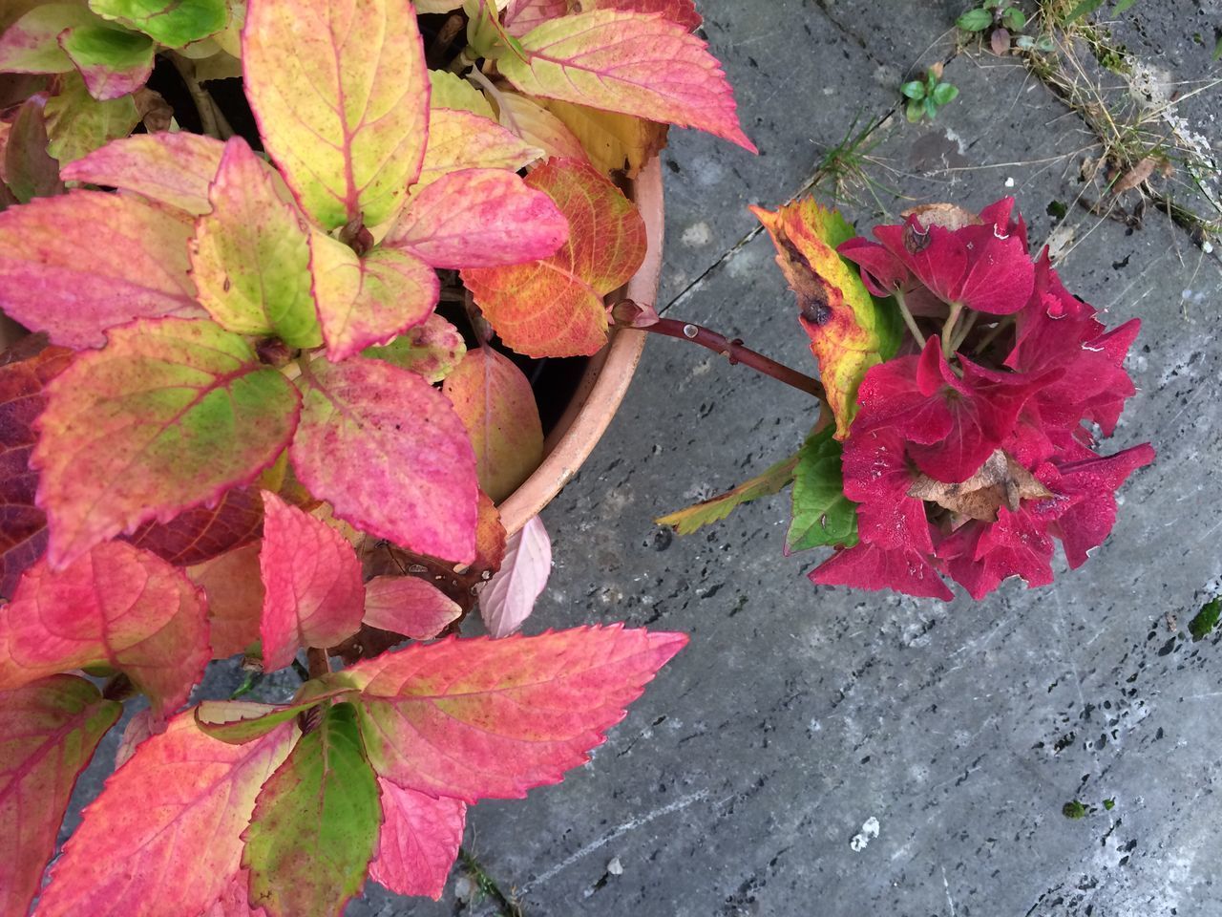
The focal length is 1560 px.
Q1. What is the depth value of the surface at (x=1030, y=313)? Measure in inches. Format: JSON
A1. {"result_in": 24.0}

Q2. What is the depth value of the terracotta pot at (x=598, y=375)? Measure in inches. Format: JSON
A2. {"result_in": 27.4}

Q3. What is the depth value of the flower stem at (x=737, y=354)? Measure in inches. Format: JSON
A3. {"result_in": 25.7}

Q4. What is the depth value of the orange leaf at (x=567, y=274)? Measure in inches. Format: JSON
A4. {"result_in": 25.3}

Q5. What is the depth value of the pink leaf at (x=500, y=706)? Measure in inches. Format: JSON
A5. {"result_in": 20.3}

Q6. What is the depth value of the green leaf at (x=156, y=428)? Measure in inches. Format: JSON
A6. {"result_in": 18.6}

